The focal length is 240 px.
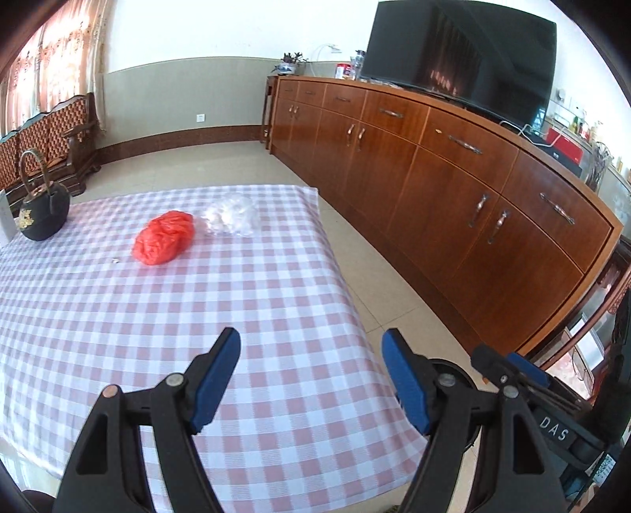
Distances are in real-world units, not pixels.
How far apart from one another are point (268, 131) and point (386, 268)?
179.0 centimetres

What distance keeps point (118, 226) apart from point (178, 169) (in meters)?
1.660

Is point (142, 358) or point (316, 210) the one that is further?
point (316, 210)

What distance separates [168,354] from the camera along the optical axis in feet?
0.649

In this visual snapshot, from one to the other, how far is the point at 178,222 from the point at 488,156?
854mm

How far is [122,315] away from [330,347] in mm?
240

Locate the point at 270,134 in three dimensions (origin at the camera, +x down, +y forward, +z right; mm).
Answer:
(-1273, 2018, -358)

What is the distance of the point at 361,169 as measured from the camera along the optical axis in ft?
3.680

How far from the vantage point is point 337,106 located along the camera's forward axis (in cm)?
112.5

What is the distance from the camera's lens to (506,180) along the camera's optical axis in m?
0.520

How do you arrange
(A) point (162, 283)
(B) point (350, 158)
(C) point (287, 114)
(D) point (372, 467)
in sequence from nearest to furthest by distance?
(D) point (372, 467), (A) point (162, 283), (B) point (350, 158), (C) point (287, 114)

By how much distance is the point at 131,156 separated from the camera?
1833 mm

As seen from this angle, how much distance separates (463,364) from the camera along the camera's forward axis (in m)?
0.744

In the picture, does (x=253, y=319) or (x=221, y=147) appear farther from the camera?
(x=221, y=147)

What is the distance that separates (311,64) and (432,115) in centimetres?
175.0

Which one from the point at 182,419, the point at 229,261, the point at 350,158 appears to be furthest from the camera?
the point at 350,158

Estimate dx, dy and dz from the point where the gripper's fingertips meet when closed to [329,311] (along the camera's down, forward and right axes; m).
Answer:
(0.013, 0.138, 0.024)

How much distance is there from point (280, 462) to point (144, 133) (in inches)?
109.16

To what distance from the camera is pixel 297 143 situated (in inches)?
63.52

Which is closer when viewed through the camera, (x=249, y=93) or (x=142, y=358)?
(x=142, y=358)

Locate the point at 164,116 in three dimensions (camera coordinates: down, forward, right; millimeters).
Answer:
(-1539, 1748, -1446)

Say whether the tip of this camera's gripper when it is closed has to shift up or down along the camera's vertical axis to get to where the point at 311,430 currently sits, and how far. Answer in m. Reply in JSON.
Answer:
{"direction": "down", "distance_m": 0.101}

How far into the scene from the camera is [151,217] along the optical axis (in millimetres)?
357

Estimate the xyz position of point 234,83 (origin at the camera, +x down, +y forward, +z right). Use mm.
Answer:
(-1889, 1829, -748)

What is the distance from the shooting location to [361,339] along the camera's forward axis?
0.253 meters

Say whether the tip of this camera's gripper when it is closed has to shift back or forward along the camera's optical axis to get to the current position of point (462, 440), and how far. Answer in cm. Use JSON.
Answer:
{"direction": "back", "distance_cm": 8.7}

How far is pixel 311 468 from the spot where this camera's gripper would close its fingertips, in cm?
12.5
